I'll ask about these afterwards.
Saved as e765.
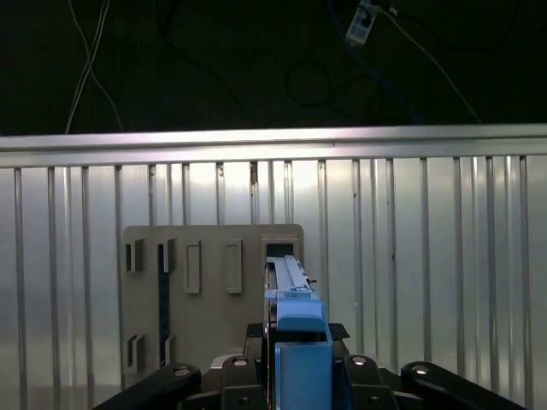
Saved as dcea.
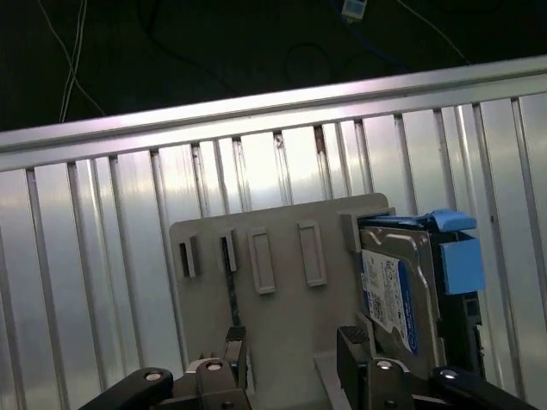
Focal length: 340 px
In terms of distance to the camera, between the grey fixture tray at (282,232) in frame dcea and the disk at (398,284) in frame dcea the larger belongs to the grey fixture tray.
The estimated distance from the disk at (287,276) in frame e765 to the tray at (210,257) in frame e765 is 21.1 centimetres.
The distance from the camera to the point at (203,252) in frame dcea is 31.7 centimetres.
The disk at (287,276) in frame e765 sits 19.2 centimetres from the camera.
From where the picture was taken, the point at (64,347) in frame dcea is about 31.9 centimetres away.
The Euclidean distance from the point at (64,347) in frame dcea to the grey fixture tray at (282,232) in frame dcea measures 23.4 centimetres.
